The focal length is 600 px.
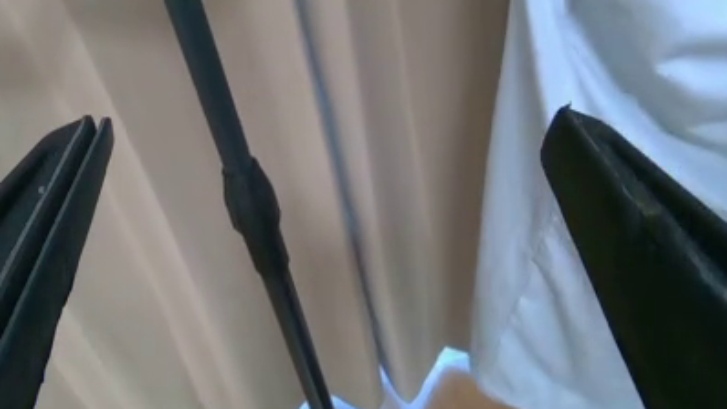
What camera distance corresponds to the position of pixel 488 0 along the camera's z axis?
62.6 cm

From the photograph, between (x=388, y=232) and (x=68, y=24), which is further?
(x=388, y=232)

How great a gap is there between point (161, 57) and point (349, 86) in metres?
0.195

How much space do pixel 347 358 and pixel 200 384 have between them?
24.5 cm

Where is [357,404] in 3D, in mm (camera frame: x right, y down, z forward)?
(-15, 345, 1064)

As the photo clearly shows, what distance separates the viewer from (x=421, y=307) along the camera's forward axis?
37.85 inches

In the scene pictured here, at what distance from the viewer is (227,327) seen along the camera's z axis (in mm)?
843

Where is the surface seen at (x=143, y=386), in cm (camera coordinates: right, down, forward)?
(-33.9, 28.0, 89.9)

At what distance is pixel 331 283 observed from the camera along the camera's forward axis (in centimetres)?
82.3

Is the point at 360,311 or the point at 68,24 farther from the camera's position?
the point at 360,311

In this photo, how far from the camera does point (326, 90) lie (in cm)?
61.5

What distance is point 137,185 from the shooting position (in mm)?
638

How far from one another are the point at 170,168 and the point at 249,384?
0.462m

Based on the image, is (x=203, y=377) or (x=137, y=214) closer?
(x=137, y=214)

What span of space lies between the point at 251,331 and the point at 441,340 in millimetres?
357

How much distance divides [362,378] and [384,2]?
2.113ft

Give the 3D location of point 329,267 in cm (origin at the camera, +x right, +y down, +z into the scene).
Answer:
(-4.7, 8.2, 79.8)

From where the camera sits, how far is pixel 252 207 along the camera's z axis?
1.024 ft

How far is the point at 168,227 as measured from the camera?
0.689 metres

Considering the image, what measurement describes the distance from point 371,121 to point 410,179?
0.120m

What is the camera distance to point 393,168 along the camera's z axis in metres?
0.732
